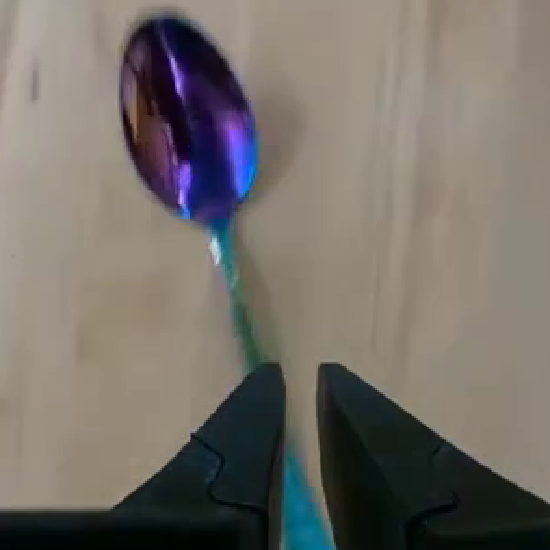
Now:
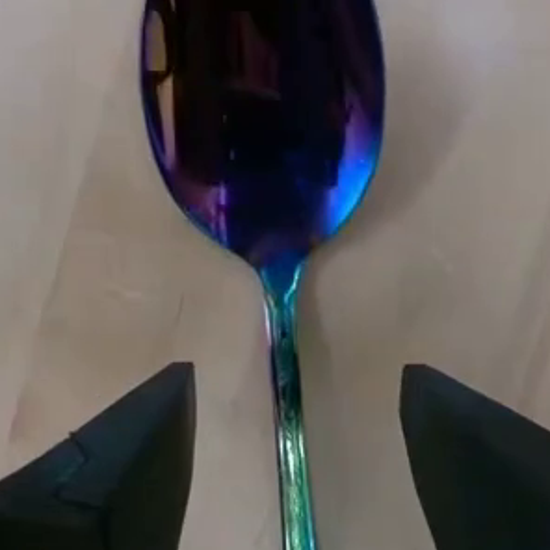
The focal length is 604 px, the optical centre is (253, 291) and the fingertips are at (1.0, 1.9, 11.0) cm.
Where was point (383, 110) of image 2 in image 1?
[254, 122]
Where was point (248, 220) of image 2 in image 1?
[192, 198]
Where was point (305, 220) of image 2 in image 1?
[227, 191]
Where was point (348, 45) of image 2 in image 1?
[226, 94]
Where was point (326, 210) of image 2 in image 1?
[235, 186]
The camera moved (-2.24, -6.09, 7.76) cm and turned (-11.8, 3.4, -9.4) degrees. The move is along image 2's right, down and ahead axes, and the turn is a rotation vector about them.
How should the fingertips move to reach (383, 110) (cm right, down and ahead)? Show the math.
Same point in image 1: (254, 122)
Lens distortion: small
Corrected for the turn = (254, 122) rotated by (11.8, -3.4, 9.4) degrees = (257, -22)
Parallax in y = -22 − 110 = -132 px
Pixels from centre = -22 − 291 = -313 px
Depth = (focal length × move down − pixels from centre × move ahead) / parallax = (604 × (-6.09) − (-313) × 7.76) / (-132) = (-3678.36 − (-2428.88)) / (-132) = -1249.48 / (-132) = 9.5 cm
Right of the camera = (x − centre x) × depth / focal length = (383 − 253) × 9.5 / 604 = 2.0 cm
Down from the camera = (y − centre y) × depth / focal length = (110 − 291) × 9.5 / 604 = -2.8 cm
Offset = (right, down, depth) − fingertips = (2.0, -2.8, 9.5) − (1.0, 1.9, 11.0) = (1.0, -4.7, -1.5) cm
Between the fingers? no
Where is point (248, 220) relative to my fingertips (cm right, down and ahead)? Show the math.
Same point in image 1: (192, 198)
Lens distortion: small
Corrected for the turn = (192, 198) rotated by (11.8, -3.4, 9.4) degrees = (179, 51)
Parallax in y = 51 − 220 = -169 px
Pixels from centre = 51 − 291 = -240 px
Depth = (focal length × move down − pixels from centre × move ahead) / parallax = (604 × (-6.09) − (-240) × 7.76) / (-169) = (-3678.36 − (-1862.4)) / (-169) = -1815.96 / (-169) = 10.7 cm
Right of the camera = (x − centre x) × depth / focal length = (248 − 253) × 10.7 / 604 = -0.1 cm
Down from the camera = (y − centre y) × depth / focal length = (220 − 291) × 10.7 / 604 = -1.3 cm
Offset = (right, down, depth) − fingertips = (-0.1, -1.3, 10.7) − (1.0, 1.9, 11.0) = (-1.1, -3.2, -0.3) cm
Between the fingers? no
